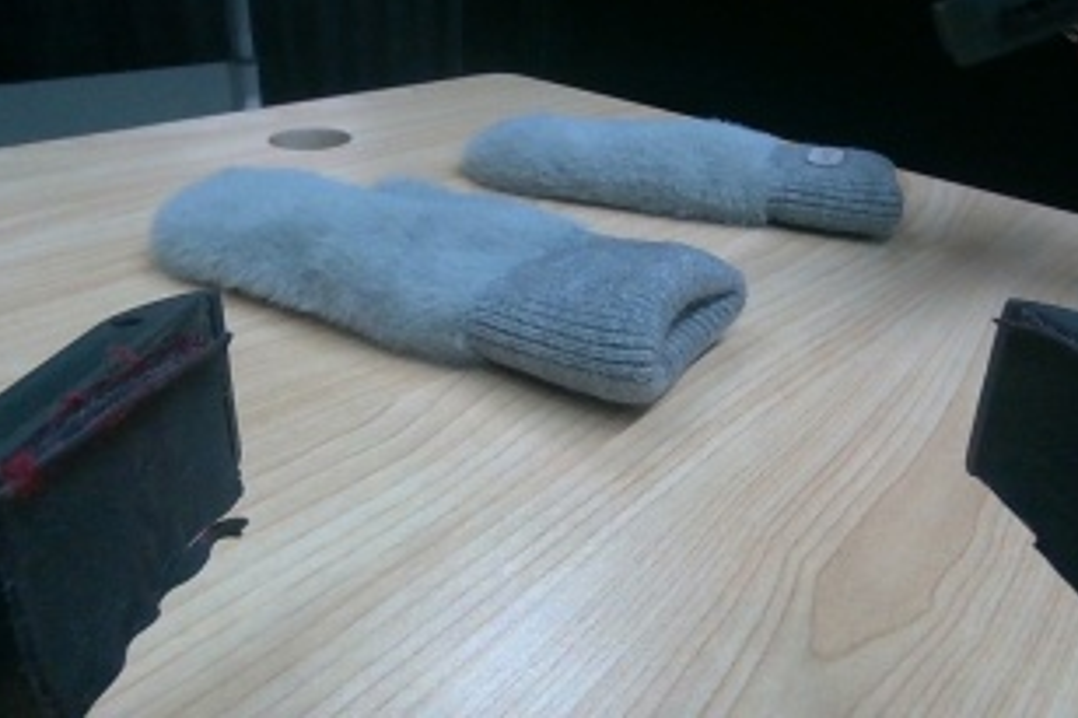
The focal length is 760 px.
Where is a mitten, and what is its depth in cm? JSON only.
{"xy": [456, 274], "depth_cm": 24.9}
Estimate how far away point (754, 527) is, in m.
0.186
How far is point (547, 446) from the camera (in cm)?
21.2
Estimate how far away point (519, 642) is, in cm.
15.4
